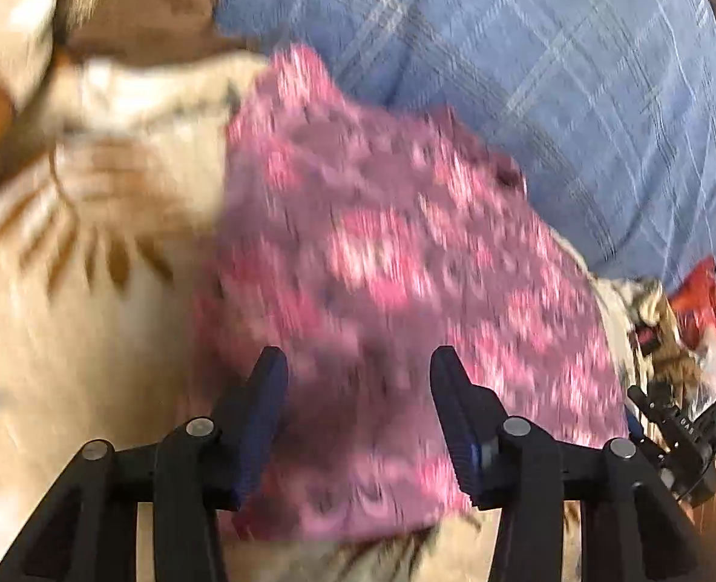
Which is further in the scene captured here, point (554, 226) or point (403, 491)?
point (554, 226)

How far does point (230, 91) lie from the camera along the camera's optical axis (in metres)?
0.196

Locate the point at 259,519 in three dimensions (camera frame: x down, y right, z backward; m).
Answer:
(0.093, -0.039, -0.126)

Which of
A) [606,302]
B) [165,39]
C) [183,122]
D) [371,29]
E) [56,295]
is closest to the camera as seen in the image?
[56,295]

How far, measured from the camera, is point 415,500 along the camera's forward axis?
0.164 m

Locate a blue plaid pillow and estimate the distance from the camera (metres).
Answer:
[498, 14], 0.216 metres

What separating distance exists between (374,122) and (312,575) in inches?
11.36

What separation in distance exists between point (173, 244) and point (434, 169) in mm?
209

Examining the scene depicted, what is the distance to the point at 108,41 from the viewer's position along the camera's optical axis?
11.7 centimetres

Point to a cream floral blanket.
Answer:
(44, 360)

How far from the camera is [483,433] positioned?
79 millimetres

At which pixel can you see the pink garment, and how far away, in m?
(377, 275), 0.217 m

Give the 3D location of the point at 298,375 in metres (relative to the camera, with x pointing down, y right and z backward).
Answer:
(0.037, -0.026, -0.158)

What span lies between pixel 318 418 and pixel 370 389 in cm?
3.5

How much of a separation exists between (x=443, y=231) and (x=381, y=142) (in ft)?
0.265

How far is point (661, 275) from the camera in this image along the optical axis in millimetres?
616

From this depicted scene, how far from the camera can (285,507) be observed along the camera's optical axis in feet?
0.438

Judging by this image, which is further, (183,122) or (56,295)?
(183,122)

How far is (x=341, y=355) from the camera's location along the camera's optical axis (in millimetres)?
178

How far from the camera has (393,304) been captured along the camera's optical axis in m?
0.216
